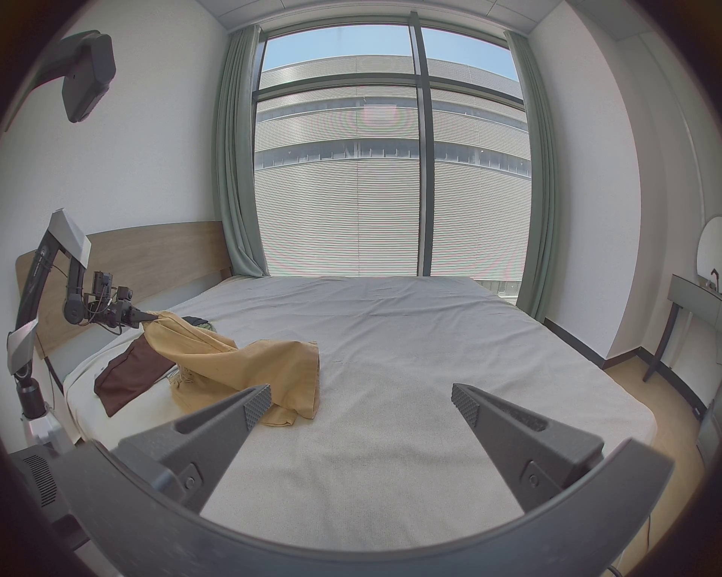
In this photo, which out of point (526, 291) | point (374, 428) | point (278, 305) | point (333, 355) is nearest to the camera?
point (374, 428)

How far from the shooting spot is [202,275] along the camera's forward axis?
3.814 feet

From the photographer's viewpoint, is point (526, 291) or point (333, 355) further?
point (526, 291)

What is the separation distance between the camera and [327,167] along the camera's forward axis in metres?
1.356

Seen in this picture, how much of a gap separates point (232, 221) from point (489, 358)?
1741 millimetres

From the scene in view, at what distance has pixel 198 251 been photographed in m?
1.119

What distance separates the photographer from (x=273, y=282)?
132.3 centimetres

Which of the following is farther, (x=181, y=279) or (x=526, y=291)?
(x=526, y=291)

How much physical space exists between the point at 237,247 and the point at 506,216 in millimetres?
2152

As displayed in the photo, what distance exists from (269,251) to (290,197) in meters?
0.476

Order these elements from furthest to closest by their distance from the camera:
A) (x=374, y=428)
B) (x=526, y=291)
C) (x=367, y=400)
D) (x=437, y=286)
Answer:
1. (x=526, y=291)
2. (x=437, y=286)
3. (x=367, y=400)
4. (x=374, y=428)

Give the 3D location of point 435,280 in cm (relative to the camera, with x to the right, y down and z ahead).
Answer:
(52.7, -5.9, 132.0)

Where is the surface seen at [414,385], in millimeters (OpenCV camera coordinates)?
(131, 231, 430)

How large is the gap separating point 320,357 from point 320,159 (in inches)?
57.36

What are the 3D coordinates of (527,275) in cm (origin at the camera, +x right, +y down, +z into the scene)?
(137.6, -11.5, 129.5)

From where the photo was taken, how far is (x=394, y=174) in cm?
137.6

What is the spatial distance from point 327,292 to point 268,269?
75.9 centimetres

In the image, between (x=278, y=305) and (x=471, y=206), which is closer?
(x=278, y=305)

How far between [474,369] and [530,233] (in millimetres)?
1456

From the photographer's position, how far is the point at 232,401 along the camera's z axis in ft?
0.219

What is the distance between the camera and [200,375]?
386mm

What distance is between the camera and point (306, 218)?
4.805ft

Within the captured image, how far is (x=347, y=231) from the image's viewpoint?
1503mm
